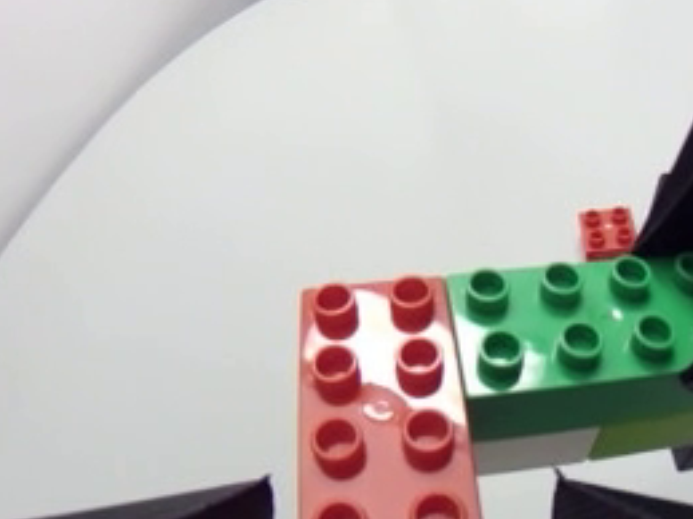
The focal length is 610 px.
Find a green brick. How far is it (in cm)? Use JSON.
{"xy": [581, 335], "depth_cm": 11.6}
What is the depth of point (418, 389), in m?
0.111
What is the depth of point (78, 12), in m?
0.589
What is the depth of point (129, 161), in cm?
56.8
